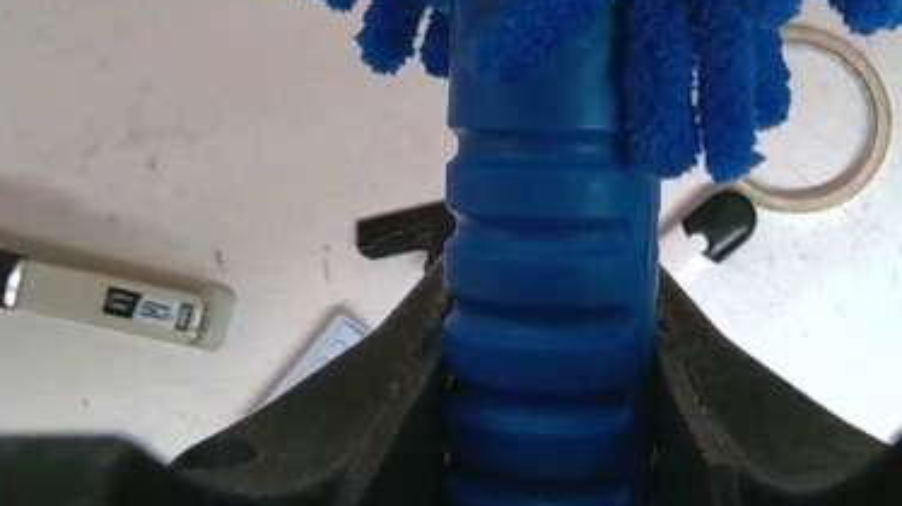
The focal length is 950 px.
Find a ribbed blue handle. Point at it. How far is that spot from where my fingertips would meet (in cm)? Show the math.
Where the fingertips would meet: at (546, 276), depth ≈ 14.9 cm
Ribbed blue handle: at (553, 249), depth ≈ 10.4 cm
Ahead = object depth - fingertip depth = 10.4 - 14.9 = -4.5 cm
Right of the fingertips ≈ 0.1 cm
Down from the fingertips ≈ -0.8 cm
Straight-line distance = sqrt(ahead^2 + right^2 + down^2) = sqrt((-4.5)^2 + 0.1^2 + (-0.8)^2) = 4.6 cm
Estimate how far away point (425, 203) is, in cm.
47.8
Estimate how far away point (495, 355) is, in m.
0.10
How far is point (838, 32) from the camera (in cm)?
47.6
